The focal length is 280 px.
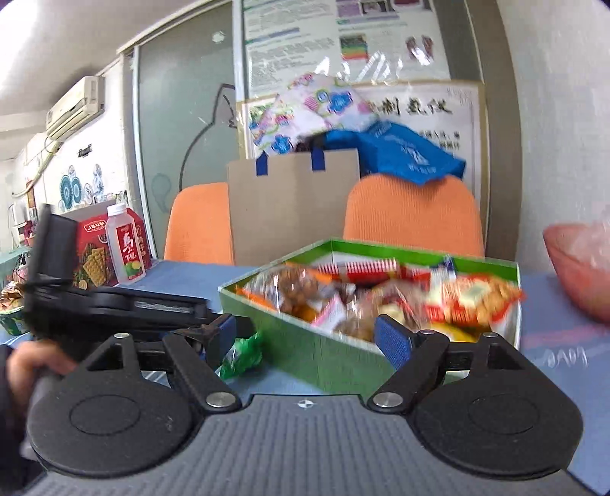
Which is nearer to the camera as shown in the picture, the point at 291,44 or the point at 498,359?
the point at 498,359

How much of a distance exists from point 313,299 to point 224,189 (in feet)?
2.46

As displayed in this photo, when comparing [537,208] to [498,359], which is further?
[537,208]

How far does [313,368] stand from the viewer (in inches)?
8.19

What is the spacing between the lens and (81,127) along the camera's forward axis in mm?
1320

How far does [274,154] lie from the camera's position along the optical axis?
789 mm

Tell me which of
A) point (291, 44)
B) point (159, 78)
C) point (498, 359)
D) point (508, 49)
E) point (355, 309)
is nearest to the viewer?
point (498, 359)

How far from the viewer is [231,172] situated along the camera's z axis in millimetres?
830

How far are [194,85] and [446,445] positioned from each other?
4.490ft

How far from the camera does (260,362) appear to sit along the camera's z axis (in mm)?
250

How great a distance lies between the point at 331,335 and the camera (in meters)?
0.18

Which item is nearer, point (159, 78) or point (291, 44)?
point (291, 44)

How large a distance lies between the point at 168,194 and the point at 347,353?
52.82 inches

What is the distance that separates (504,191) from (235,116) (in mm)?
1063

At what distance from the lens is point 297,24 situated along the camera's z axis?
32.14 inches

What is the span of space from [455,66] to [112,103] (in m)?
1.72

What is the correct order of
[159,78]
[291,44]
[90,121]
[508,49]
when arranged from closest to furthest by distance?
[508,49]
[291,44]
[159,78]
[90,121]

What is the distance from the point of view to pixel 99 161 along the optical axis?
53.26 inches

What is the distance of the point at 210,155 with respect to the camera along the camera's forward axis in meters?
1.13

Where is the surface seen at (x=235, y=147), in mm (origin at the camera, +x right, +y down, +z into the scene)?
(-307, -410, 1086)

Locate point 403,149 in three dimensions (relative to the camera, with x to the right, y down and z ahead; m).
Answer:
(0.240, -0.252, 0.669)

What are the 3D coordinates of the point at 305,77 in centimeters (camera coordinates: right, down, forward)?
(-1.3, -56.9, 82.7)

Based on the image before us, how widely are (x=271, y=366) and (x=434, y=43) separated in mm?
1028
